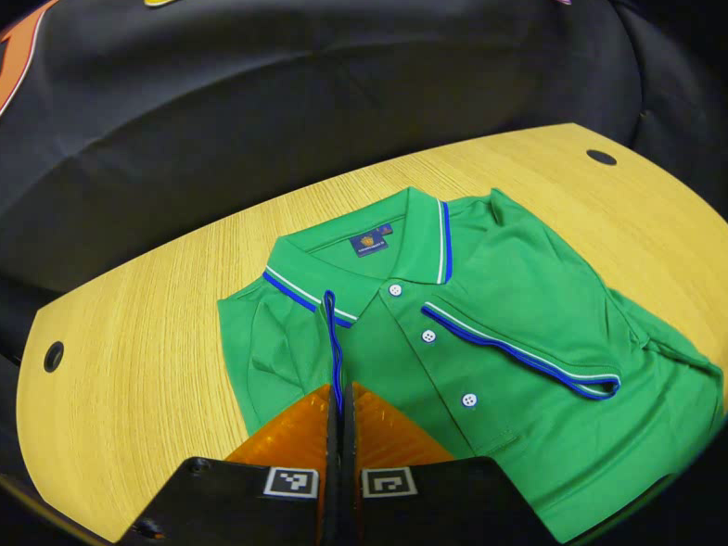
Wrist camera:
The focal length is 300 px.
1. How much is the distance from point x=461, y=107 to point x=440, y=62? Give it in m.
around 0.084 m
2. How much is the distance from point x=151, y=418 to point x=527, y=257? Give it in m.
around 0.313 m
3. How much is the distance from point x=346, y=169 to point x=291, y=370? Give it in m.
around 0.291 m
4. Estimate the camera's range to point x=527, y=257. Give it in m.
around 0.195 m
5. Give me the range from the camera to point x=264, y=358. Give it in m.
around 0.184 m
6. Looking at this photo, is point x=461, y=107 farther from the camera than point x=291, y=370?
yep
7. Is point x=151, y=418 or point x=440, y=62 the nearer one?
point x=151, y=418
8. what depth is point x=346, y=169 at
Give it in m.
around 0.361 m
